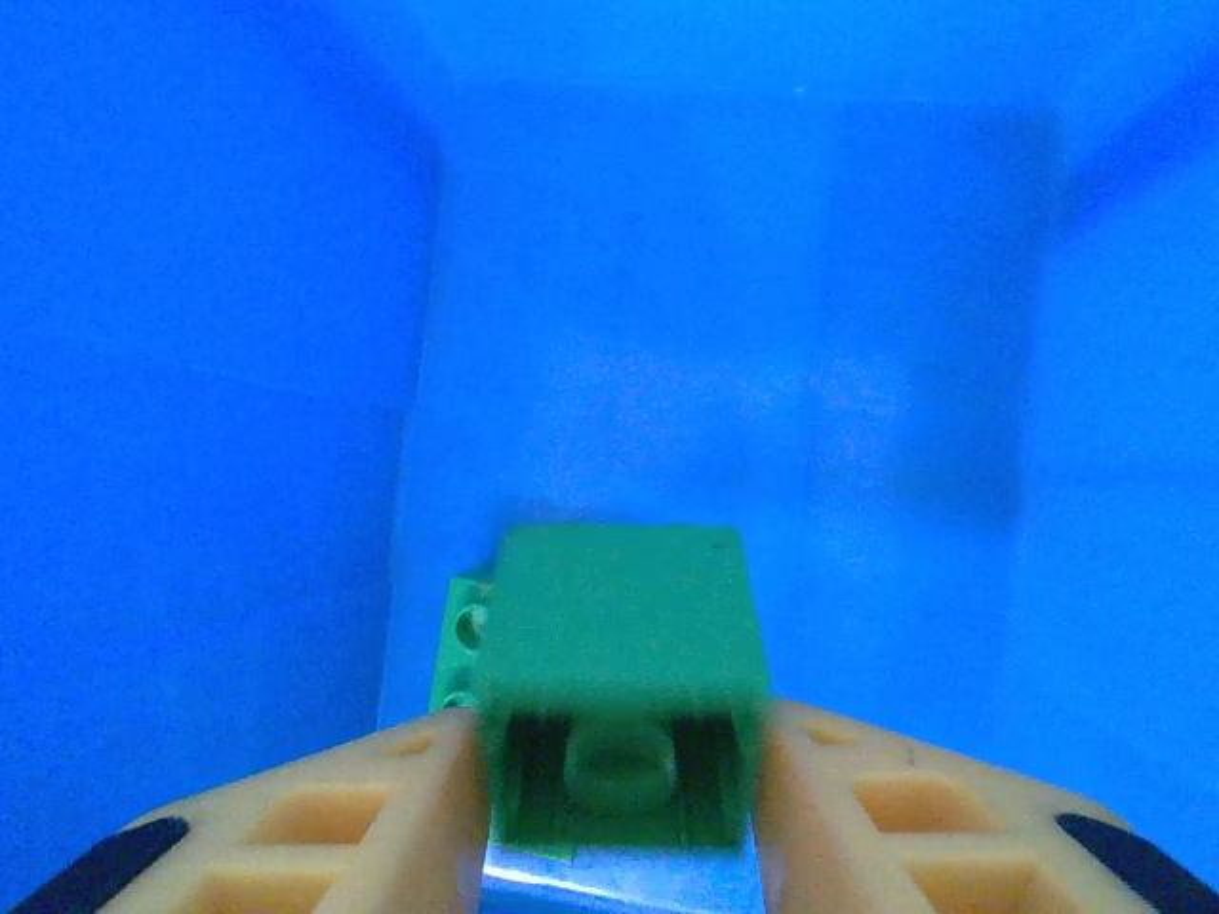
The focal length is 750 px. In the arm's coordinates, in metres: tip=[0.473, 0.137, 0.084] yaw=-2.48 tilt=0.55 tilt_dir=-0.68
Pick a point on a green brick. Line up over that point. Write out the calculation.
Green brick: at (623, 684)
Spot straight below the gripper: (620, 739)
Gap right in the image ≈ 0.002 m
Gap up in the image ≈ 0.010 m
Image right, in the arm's axes = (cos(yaw), sin(yaw)) = (cos(-2.48), sin(-2.48)) = (-0.789, -0.614)
Image up, in the arm's axes = (-sin(yaw), cos(yaw)) = (0.614, -0.789)
Move = gap right * image right + gap up * image up = 0.002 * (-0.789, -0.614) + 0.010 * (0.614, -0.789) = (0.005, -0.009) m
Goal = tip + move = (0.473, 0.137) + (0.005, -0.009) = (0.478, 0.128) m
Distance to move = sqrt(0.005^2 + (-0.009)^2) = 0.010 m
Lined up to begin with (within 0.02 m)? 0.010 < 0.02, so yes
